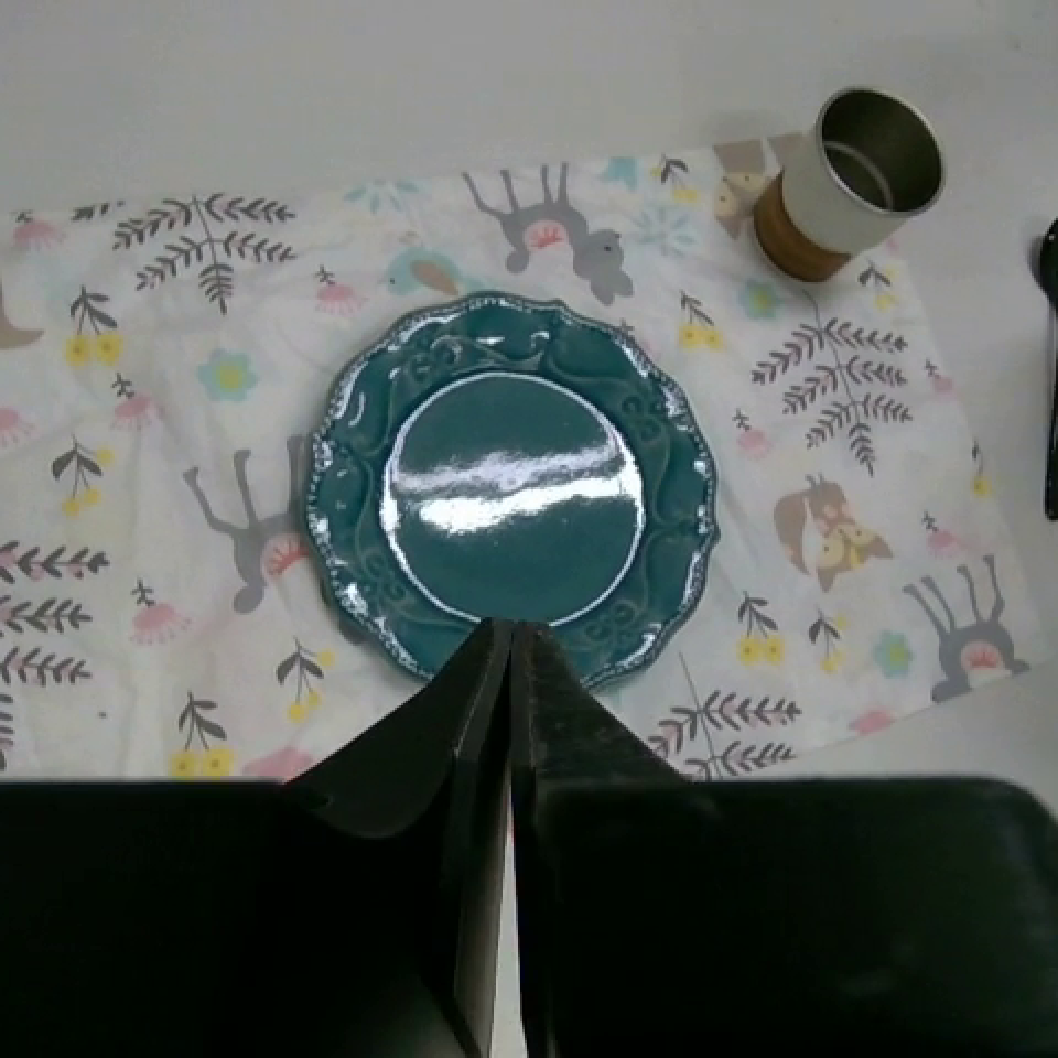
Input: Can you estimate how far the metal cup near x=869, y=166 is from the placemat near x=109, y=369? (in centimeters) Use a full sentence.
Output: From the placemat near x=109, y=369 to the metal cup near x=869, y=166 it is 41.3 cm.
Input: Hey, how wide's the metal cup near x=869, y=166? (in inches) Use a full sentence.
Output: The physical width of the metal cup near x=869, y=166 comes out to 2.6 in.
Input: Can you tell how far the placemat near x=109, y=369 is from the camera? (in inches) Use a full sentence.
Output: The z-distance from the camera to the placemat near x=109, y=369 is 15.7 in.
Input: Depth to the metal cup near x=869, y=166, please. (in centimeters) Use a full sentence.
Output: The range from the camera to the metal cup near x=869, y=166 is 47.7 cm.
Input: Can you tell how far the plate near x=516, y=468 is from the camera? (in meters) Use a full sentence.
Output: The estimated depth of the plate near x=516, y=468 from the camera is 0.433 m.
